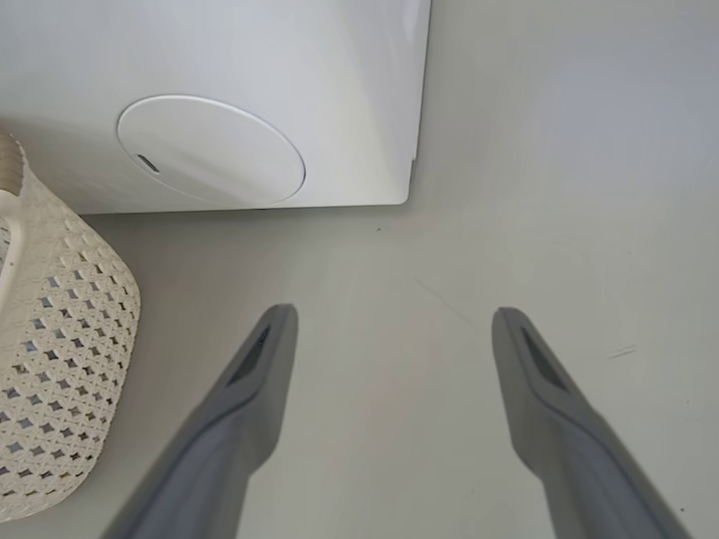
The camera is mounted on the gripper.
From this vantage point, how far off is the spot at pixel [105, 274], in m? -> It's about 0.312 metres away.
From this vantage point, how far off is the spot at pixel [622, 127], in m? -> It's about 0.315 metres away.
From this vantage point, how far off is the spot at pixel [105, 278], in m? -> It's about 0.311 metres away.
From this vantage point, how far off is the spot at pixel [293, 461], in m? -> It's about 0.286 metres away.
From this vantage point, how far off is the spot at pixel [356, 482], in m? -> It's about 0.272 metres away.
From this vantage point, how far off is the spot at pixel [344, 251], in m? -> It's about 0.333 metres away.
